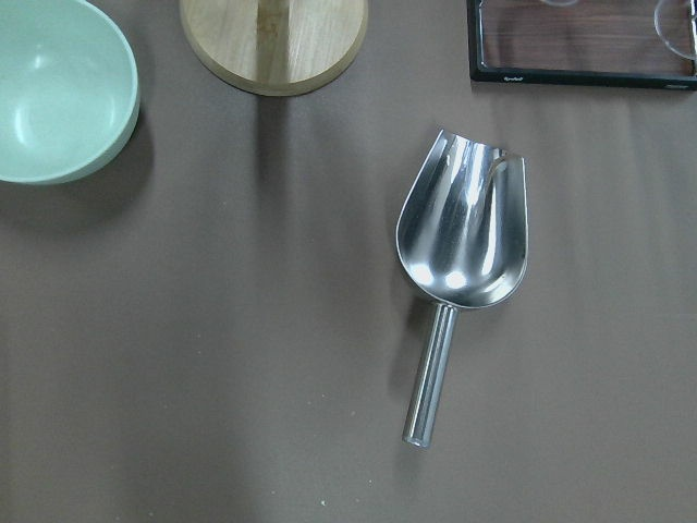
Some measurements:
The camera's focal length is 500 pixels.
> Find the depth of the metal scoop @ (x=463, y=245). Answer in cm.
37 cm
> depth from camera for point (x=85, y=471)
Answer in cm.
35 cm
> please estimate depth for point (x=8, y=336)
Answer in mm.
355 mm
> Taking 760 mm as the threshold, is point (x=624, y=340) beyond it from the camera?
No
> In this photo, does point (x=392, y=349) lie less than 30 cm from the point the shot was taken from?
No
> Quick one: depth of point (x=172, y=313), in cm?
37 cm
